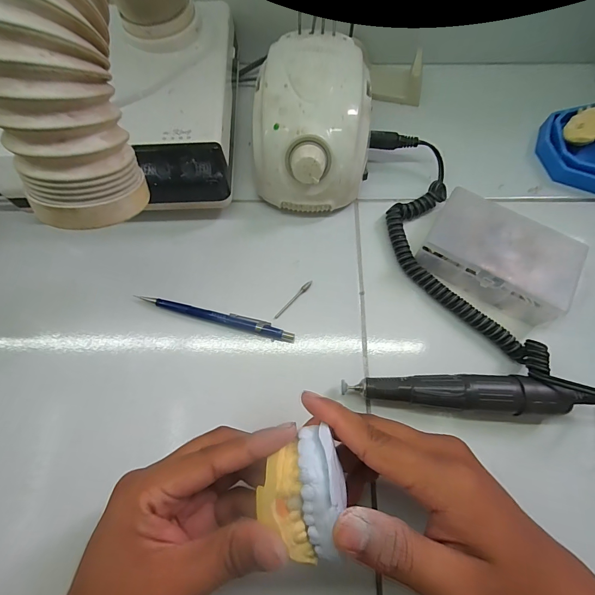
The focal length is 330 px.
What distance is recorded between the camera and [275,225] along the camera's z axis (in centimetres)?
32.6

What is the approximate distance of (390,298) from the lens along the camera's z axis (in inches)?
11.30

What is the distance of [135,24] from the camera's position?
271 millimetres

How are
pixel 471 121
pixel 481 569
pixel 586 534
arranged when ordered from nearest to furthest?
1. pixel 481 569
2. pixel 586 534
3. pixel 471 121

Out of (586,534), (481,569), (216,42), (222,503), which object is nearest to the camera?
(481,569)

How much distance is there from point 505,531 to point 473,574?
2.6 cm

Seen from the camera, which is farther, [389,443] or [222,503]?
[222,503]

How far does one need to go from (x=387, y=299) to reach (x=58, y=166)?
0.24m

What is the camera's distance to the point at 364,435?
0.17m

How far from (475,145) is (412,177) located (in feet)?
0.33

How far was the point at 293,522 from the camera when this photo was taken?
0.16 metres

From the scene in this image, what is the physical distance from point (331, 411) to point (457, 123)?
0.38m

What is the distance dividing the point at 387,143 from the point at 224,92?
0.15m

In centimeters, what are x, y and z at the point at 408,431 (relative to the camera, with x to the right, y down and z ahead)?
(6.5, 7.8, 19.2)

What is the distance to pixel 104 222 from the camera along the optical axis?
18.6cm

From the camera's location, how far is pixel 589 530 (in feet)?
0.75

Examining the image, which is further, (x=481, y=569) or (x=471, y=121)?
(x=471, y=121)

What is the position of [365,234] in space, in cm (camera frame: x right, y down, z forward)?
(6.4, -6.0, 31.0)

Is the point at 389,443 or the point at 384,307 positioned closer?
the point at 389,443

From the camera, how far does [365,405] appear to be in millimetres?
258

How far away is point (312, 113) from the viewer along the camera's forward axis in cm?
26.3

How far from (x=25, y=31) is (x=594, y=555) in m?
0.43

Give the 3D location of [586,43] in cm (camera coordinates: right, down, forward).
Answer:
(34.1, -30.0, 38.9)
